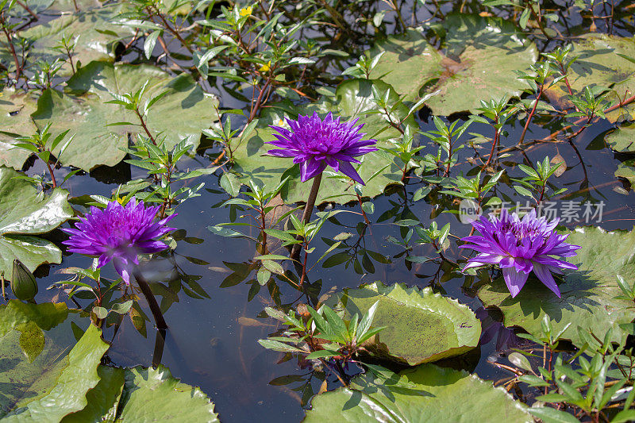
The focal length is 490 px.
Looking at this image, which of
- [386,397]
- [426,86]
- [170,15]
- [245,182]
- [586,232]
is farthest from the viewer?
[170,15]

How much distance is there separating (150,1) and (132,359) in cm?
291

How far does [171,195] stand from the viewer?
306 cm

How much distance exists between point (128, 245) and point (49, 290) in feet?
3.42

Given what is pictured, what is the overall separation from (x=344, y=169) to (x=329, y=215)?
0.38m

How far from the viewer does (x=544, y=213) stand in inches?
122

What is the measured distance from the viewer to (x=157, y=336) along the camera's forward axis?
2662 mm

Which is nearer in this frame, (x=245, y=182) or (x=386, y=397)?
(x=386, y=397)

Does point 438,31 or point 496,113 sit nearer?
point 496,113

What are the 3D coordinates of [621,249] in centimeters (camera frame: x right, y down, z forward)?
(160, 20, 260)

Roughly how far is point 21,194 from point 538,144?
11.7 ft

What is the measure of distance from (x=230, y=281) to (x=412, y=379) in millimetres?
1213

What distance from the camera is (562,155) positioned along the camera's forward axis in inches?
138

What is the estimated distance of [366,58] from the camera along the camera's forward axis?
13.7 feet

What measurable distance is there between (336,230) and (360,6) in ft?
9.87

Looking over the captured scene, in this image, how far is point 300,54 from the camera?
4.49 metres

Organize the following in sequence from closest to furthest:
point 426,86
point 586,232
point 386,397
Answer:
point 386,397 → point 586,232 → point 426,86

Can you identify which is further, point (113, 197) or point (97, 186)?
point (97, 186)

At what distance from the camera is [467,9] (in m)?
4.88

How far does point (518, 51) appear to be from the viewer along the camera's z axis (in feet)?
13.4

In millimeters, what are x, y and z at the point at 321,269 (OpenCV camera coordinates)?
(21, 348, 2947)

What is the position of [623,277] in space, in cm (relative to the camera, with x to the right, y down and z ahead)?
(155, 33, 249)

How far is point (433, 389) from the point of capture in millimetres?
2197
